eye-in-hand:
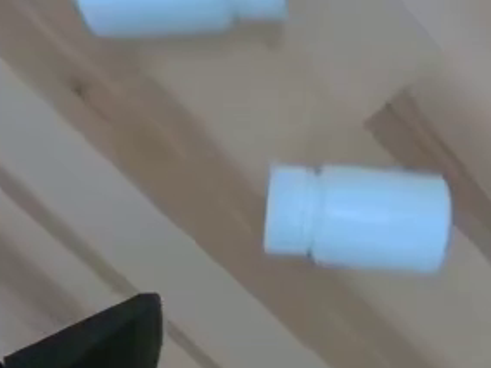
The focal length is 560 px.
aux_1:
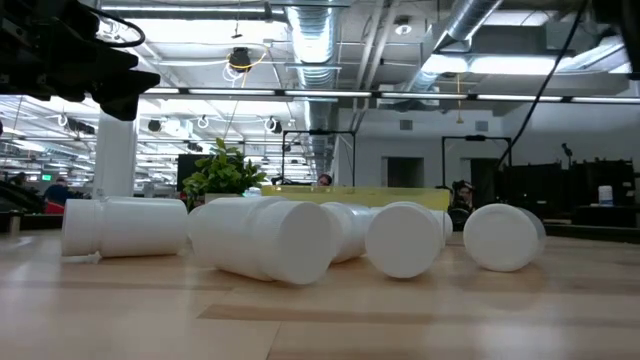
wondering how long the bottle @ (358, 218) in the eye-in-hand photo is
Approximately 71 mm.
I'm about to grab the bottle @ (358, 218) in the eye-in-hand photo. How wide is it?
Approximately 40 mm.
